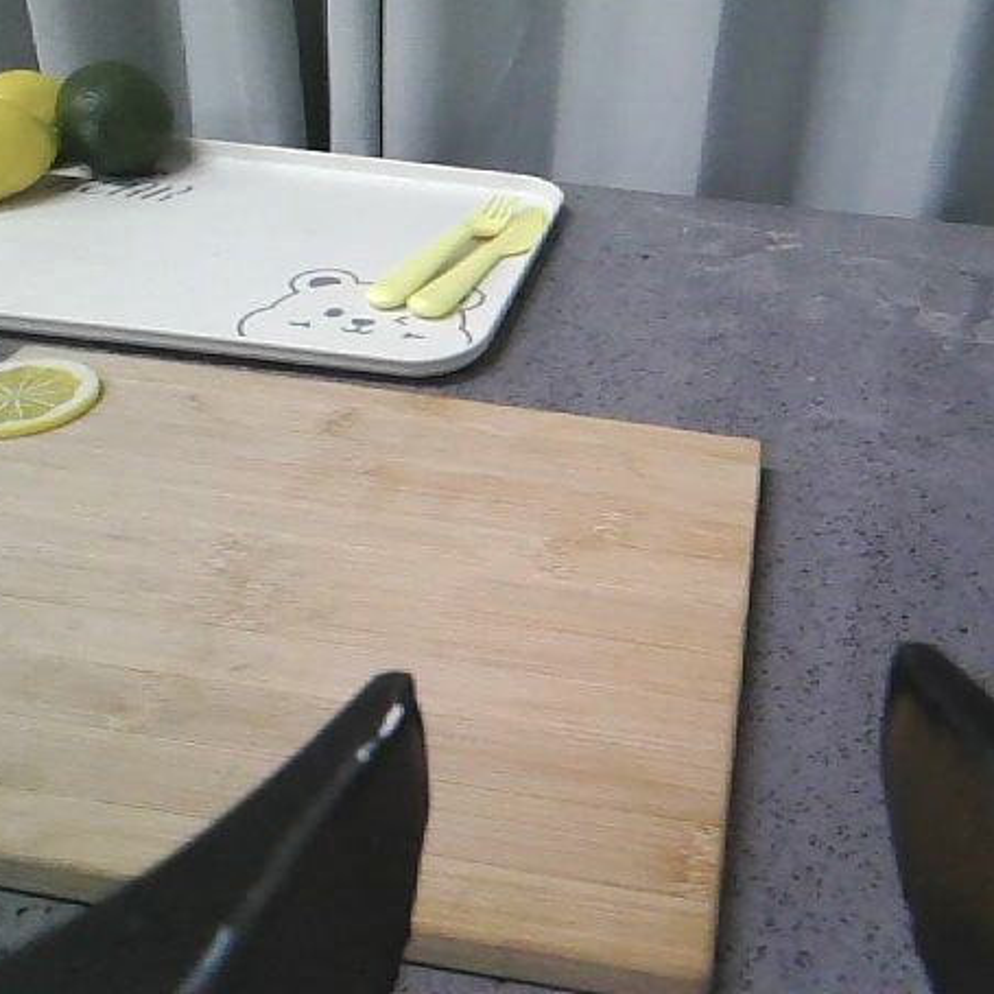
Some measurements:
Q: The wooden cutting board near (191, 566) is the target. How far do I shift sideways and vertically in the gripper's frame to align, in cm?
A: 15.4 centimeters left; 9.2 centimeters down
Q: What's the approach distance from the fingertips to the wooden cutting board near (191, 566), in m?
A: 0.222 meters
